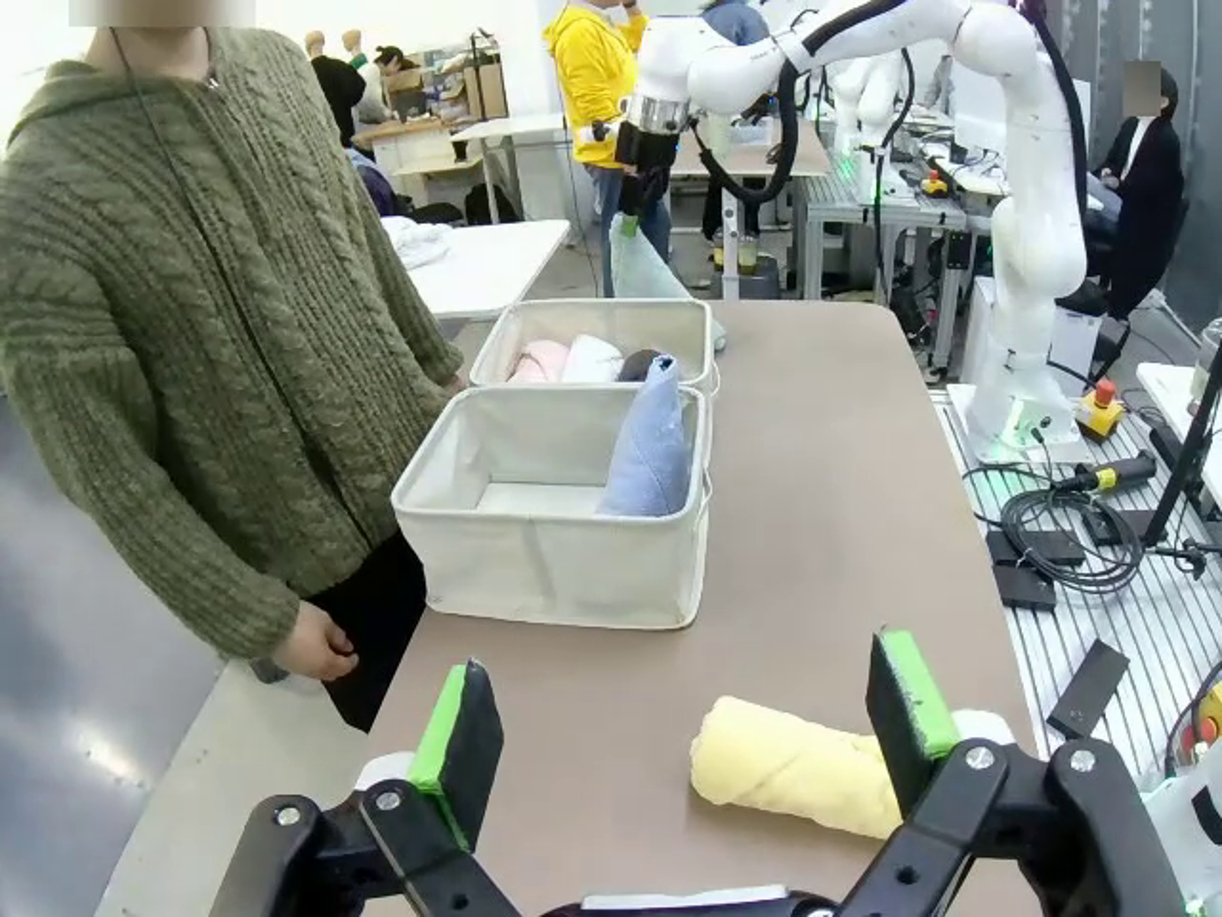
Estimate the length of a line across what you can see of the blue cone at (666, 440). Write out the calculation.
Actual size ≈ 7.3 cm
Edge pixels: (622, 430), (692, 447)
Size in pixels = √((692 - 622)² + (447 - 430)²) = 72 px
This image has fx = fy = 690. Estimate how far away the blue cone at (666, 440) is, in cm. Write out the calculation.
Distance from the camera = focal length · actual size / size in pixels = 690 · 7.3 / 72 = 70.0 cm
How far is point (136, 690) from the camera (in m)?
1.660
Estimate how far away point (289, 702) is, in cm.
164.3
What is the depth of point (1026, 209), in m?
0.808
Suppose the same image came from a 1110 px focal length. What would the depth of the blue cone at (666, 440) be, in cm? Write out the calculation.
Distance from the camera = focal length · actual size / size in pixels = 1110 · 7.3 / 72 = 112.5 cm
